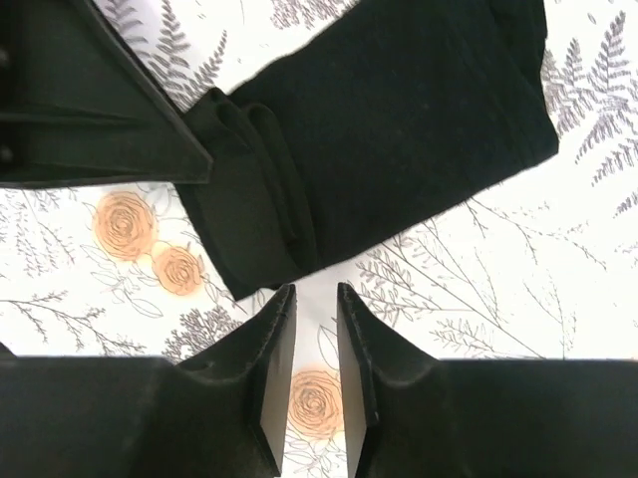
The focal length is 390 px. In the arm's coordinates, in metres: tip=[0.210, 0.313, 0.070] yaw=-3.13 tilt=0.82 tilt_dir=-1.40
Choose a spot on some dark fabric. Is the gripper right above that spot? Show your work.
Dark fabric: pixel (409, 109)
Where the gripper would land: (335, 273)
Error right in the picture ≈ 0.036 m
Error up in the picture ≈ 0.081 m
Picture right, in the arm's axes = (cos(yaw), sin(yaw)) = (cos(-3.13), sin(-3.13)) = (-1.000, -0.012)
Picture up, in the arm's axes = (-sin(yaw), cos(yaw)) = (0.012, -1.000)
Move = error right · picture right + error up · picture up = 0.036 · (-1.000, -0.012) + 0.081 · (0.012, -1.000) = (-0.035, -0.081) m
New position = tip + move = (0.210, 0.313) + (-0.035, -0.081) = (0.175, 0.232) m
Distance to move = √((-0.035)² + (-0.081)²) = 0.088 m
Lined up (within 0.02 m)? 0.088 ≥ 0.02, so no
